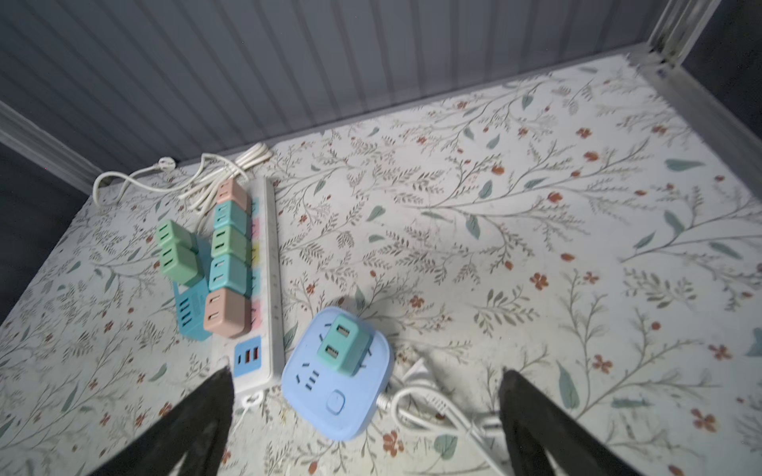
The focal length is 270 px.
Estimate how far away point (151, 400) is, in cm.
33.4
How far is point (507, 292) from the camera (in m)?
0.28
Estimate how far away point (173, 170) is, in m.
0.60
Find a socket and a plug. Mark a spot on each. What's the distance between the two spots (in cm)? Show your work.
Socket: at (362, 407), depth ≈ 24.0 cm
Plug: at (344, 344), depth ≈ 22.7 cm
Gap in the image plane ≈ 6.0 cm
Depth gap = 24.0 − 22.7 = 1.3 cm
Distance = √(gap in the image plane² + depth gap²) = √(6.0² + 1.3²) = 6.1 cm
